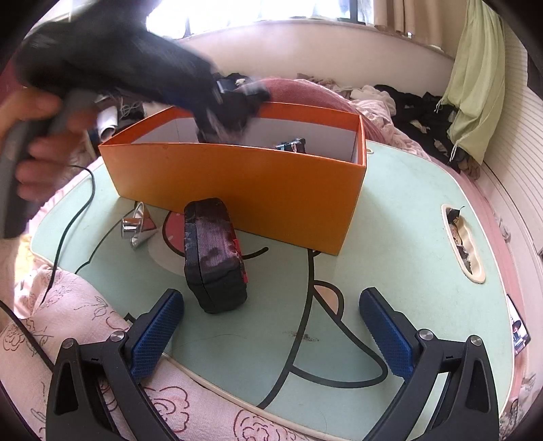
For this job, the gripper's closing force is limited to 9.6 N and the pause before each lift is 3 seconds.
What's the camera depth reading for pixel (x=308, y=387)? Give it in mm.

81 mm

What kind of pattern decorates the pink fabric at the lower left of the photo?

Dark red floral line drawings

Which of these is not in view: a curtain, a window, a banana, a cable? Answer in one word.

Banana

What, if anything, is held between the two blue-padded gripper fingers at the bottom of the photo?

Nothing is held between the two blue-padded fingers.

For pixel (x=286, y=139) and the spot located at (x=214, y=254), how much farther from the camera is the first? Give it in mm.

129 mm

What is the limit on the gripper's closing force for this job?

The gripper's closing force is limited to 9.6 N.

